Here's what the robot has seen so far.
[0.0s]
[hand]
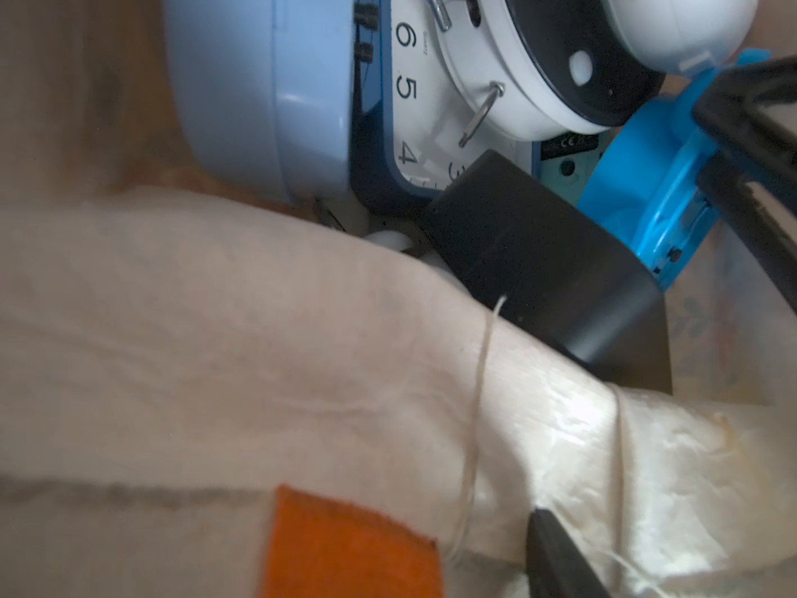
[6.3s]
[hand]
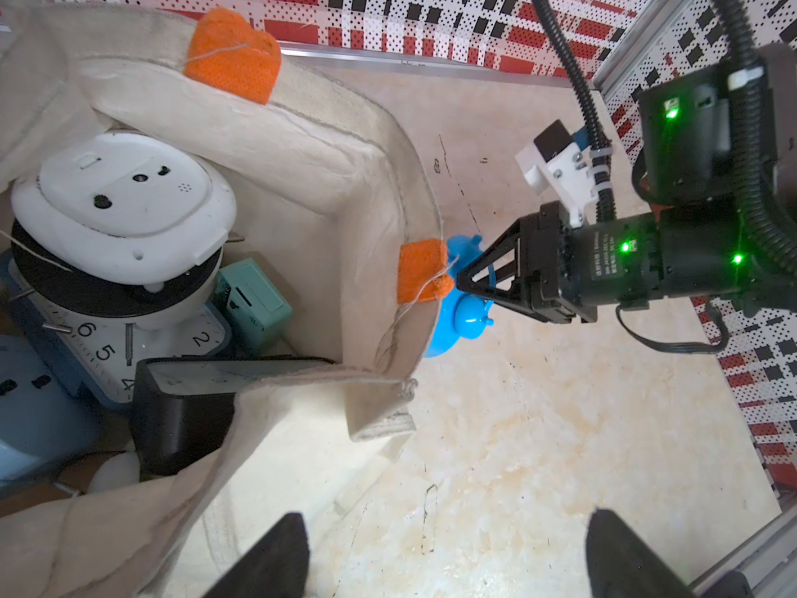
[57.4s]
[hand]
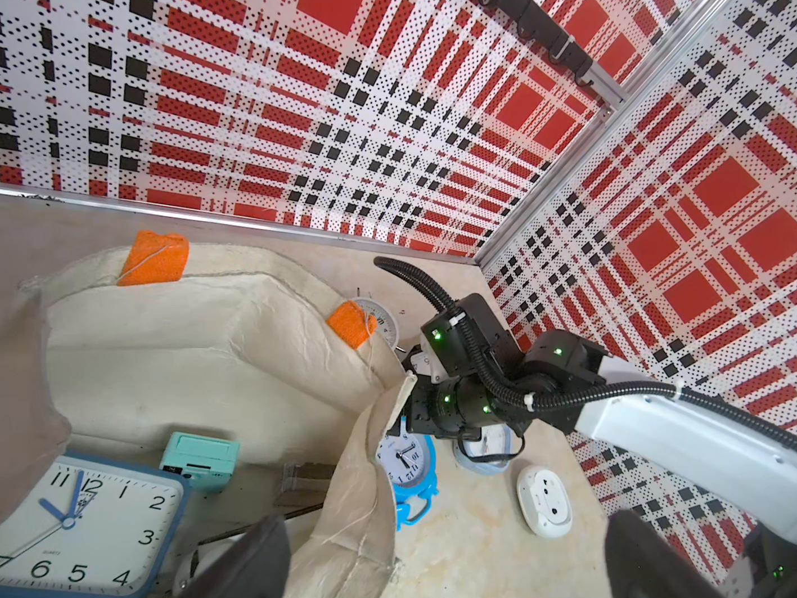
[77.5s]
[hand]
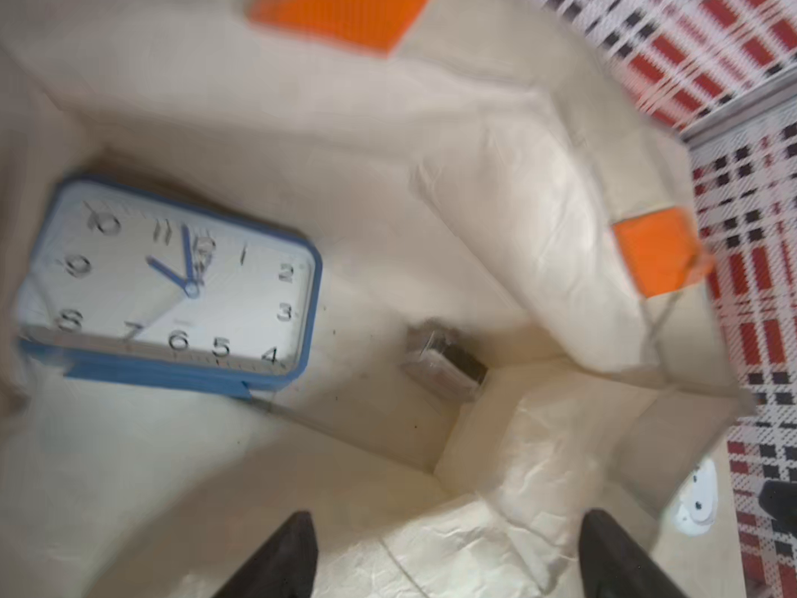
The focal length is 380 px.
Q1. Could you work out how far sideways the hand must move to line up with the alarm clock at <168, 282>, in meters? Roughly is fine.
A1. left by 0.17 metres

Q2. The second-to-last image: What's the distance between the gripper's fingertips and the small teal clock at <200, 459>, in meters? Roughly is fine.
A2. 0.36 metres

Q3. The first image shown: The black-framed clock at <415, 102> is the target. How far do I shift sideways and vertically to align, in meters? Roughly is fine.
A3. left by 0.01 metres; up by 0.09 metres

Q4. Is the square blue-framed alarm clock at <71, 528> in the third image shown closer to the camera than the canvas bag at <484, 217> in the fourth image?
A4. no

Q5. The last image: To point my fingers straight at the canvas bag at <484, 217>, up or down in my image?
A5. up

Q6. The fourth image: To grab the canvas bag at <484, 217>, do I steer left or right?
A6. right

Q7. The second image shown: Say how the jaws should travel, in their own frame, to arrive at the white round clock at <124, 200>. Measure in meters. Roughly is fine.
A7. left by 0.20 metres; up by 0.04 metres; forward by 0.17 metres

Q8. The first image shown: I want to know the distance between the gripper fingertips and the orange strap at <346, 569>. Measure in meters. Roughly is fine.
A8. 0.03 metres

